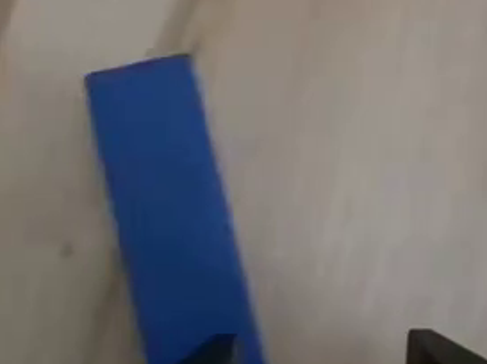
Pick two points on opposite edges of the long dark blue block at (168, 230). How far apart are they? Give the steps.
Actual span ≈ 2.4 cm
Opposite edges: (121, 241), (229, 216)
Span in pixels = √((229 - 121)² + (241 - 216)²) = 111 px
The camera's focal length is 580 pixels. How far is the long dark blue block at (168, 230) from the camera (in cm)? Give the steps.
Depth = focal length · actual span / span in pixels = 580 · 2.4 / 111 = 12.5 cm
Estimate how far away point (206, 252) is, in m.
0.126
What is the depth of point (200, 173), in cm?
12.7
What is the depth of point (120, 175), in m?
0.126
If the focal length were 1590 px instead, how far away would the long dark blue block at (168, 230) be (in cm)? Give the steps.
Depth = focal length · actual span / span in pixels = 1590 · 2.4 / 111 = 34.4 cm
